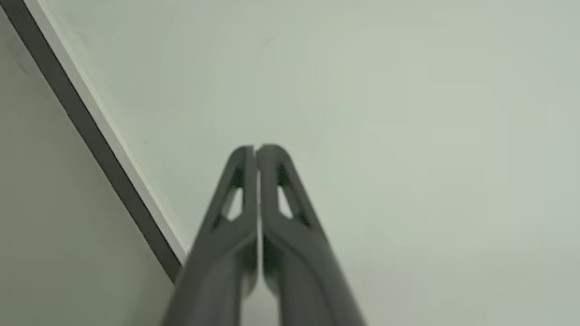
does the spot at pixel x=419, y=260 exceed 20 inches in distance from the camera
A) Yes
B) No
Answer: A
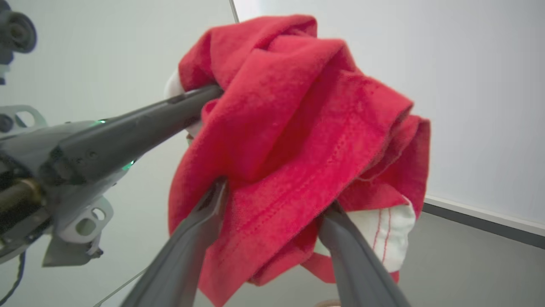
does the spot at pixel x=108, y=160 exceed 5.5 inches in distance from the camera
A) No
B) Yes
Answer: A
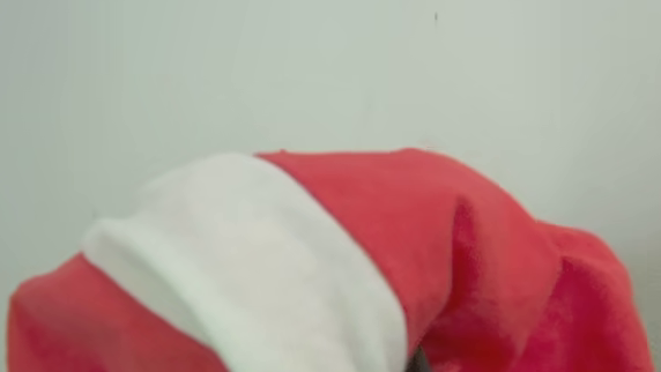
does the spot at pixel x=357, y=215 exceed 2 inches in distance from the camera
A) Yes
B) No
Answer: A
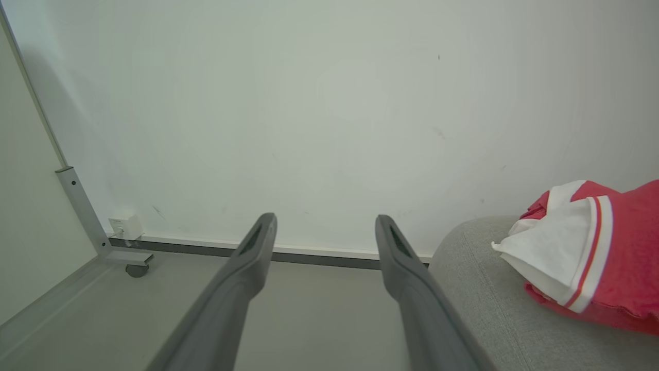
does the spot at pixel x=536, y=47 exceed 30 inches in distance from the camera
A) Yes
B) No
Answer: B
